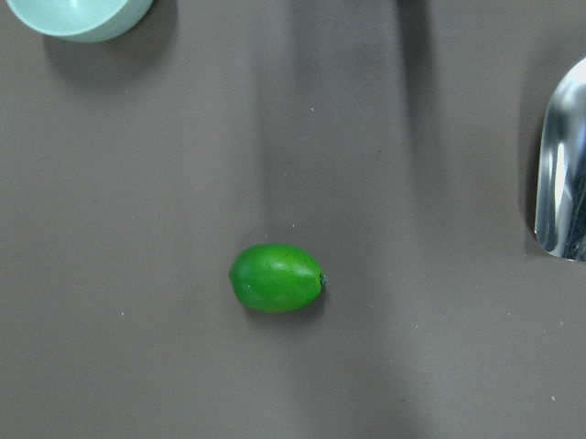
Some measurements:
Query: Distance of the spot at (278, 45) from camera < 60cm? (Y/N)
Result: Y
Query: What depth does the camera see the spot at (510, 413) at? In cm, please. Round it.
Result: 32cm
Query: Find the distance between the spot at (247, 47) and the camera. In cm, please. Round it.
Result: 36cm
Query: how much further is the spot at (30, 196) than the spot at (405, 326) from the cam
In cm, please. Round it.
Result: 6cm
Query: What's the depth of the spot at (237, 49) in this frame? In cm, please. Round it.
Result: 36cm
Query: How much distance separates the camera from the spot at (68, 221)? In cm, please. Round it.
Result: 39cm
